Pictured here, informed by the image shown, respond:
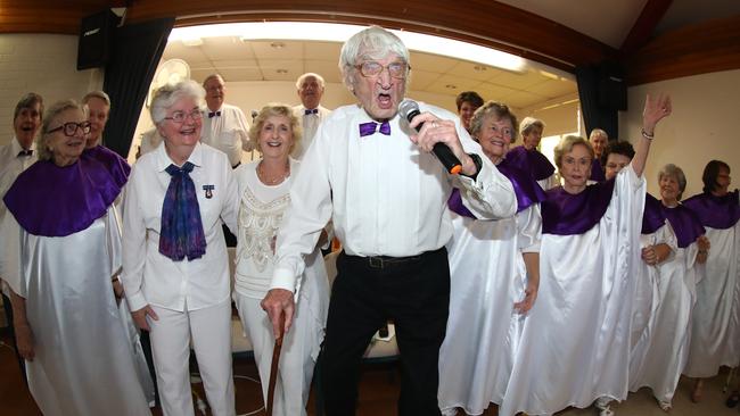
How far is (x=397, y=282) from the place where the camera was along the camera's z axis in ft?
4.71

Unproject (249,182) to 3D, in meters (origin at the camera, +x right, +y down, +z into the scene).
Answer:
(-0.62, -0.13, 2.02)

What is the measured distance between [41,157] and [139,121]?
2675mm

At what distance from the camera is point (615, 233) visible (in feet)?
7.95

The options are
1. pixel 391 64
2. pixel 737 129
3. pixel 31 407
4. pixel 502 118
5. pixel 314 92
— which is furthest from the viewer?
pixel 737 129

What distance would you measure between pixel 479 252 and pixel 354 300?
1.01 m

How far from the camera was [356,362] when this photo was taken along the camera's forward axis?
1550 millimetres

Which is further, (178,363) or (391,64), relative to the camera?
(178,363)

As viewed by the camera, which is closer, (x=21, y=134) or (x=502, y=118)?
(x=502, y=118)

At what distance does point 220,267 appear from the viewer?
1886mm

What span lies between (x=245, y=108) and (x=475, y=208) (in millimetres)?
7992

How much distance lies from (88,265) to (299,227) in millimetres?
1351

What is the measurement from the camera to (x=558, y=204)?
2.43 metres

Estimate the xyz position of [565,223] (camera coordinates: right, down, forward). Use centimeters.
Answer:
(120, 9, 239)

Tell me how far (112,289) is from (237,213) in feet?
2.65

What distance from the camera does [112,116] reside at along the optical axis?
162 inches

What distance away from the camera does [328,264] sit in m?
2.75

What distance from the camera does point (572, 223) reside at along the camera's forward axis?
2.39 metres

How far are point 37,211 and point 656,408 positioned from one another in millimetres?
3967

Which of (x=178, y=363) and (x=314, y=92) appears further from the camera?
(x=314, y=92)

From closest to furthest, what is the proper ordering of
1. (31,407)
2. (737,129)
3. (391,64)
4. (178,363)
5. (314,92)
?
(391,64)
(178,363)
(31,407)
(314,92)
(737,129)

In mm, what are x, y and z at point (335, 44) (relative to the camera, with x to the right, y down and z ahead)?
(-533, -2506, 5980)

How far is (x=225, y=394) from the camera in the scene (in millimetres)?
1874
